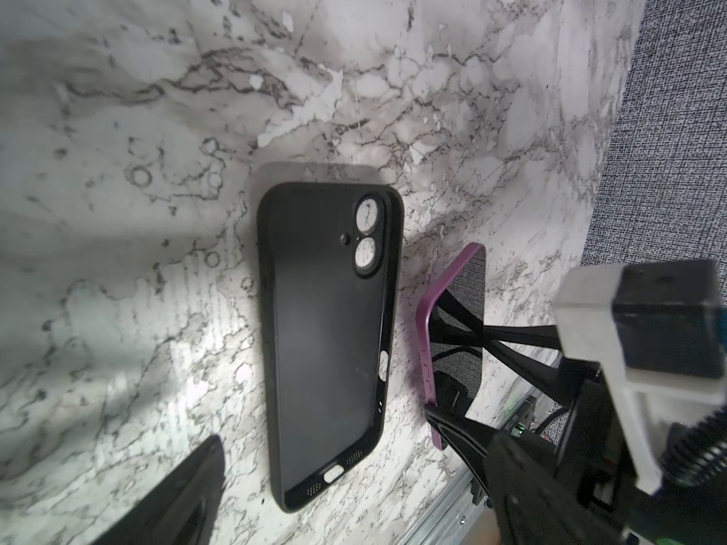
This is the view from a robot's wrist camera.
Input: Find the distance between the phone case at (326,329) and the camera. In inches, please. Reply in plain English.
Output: The camera sees the phone case at (326,329) at a depth of 5.9 inches.
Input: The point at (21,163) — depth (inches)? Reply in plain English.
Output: Looking through the camera, the point at (21,163) is about 2.7 inches away.
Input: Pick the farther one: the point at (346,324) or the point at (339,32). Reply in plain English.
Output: Between the point at (346,324) and the point at (339,32), the object deeper in the scene is the point at (346,324).
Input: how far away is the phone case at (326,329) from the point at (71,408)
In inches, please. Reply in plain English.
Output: The straight-line distance between the point at (71,408) and the phone case at (326,329) is 3.7 inches.
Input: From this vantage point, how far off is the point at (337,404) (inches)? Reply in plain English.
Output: From the viewpoint of this photo, the point at (337,404) is 6.7 inches away.
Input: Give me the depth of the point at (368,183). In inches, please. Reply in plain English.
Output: The estimated depth of the point at (368,183) from the camera is 6.0 inches.
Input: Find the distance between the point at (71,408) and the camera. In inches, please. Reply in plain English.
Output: The photo places the point at (71,408) at a depth of 3.3 inches.
